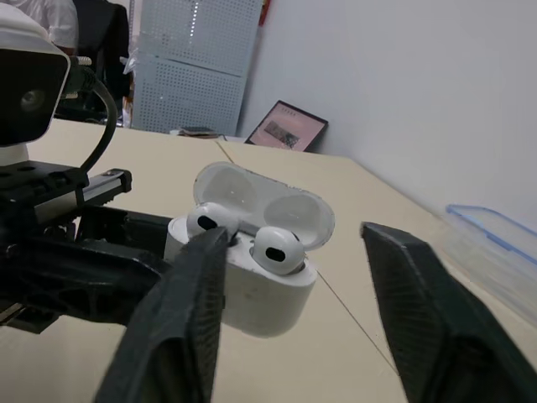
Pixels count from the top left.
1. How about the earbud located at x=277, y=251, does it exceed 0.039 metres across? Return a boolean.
False
